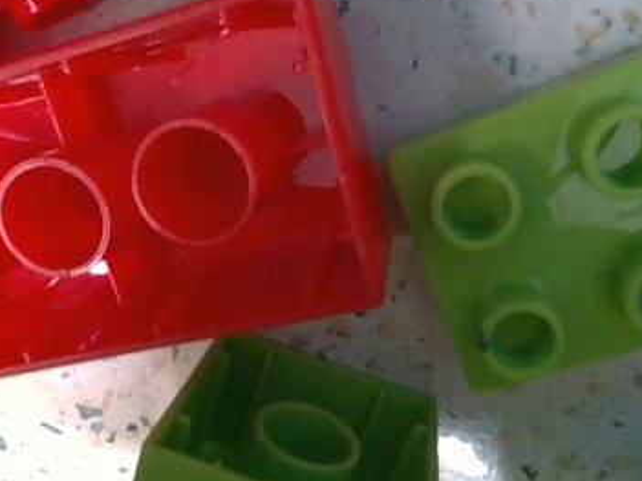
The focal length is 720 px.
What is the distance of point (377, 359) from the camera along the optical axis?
3.83 inches

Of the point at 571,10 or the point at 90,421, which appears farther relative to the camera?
the point at 90,421

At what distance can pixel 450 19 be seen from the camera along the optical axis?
0.084m

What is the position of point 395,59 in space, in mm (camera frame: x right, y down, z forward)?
(9, -21, 86)

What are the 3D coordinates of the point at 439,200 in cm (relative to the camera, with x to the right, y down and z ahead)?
(1.2, -0.4, 7.6)

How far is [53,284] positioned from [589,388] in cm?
7.2

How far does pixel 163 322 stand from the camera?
80mm

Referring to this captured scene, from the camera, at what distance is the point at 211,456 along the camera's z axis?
0.080m

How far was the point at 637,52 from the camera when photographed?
0.083 metres

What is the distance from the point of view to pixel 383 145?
8.9 centimetres

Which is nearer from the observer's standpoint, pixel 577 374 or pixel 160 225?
pixel 160 225

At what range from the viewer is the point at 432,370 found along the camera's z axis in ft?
0.317

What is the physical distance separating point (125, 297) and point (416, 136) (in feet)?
0.131

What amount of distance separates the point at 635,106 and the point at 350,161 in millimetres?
30

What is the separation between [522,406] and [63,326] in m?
0.061

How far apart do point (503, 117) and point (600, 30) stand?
17 mm

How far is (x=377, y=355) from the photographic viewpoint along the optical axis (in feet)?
0.319

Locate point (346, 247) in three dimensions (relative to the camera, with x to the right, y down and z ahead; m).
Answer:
(0.003, 0.001, 0.078)

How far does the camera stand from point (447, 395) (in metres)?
0.097
